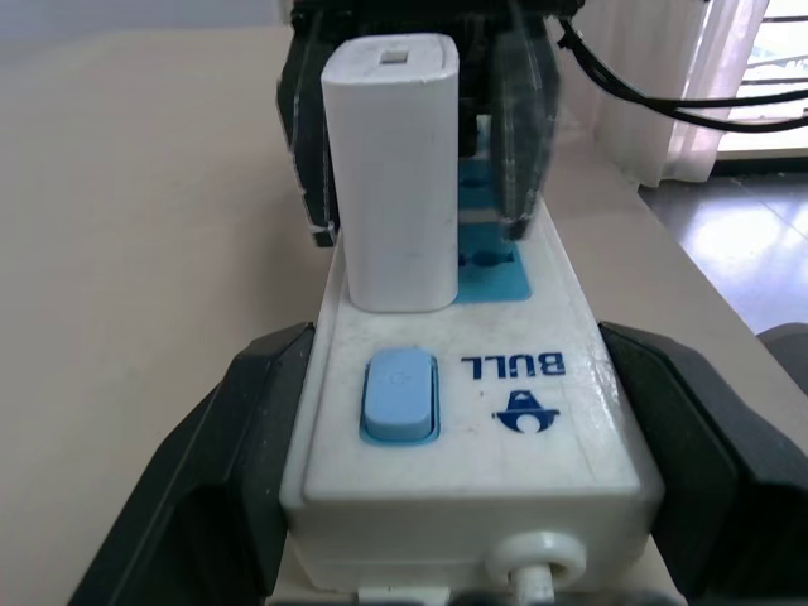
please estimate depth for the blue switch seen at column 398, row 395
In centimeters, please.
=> From where the picture was taken, the blue switch seen at column 398, row 395 is about 8.0 cm away.
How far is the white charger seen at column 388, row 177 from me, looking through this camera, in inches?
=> The white charger seen at column 388, row 177 appears at a camera distance of 3.4 in.
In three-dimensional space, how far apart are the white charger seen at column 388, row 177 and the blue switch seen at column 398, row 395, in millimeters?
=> Measured point to point, the white charger seen at column 388, row 177 and the blue switch seen at column 398, row 395 are 37 mm apart.
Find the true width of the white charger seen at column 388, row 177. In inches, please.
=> The span of the white charger seen at column 388, row 177 from edge to edge is 0.9 in.
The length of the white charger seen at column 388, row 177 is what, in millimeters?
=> Along its longest axis, the white charger seen at column 388, row 177 measures 54 mm.
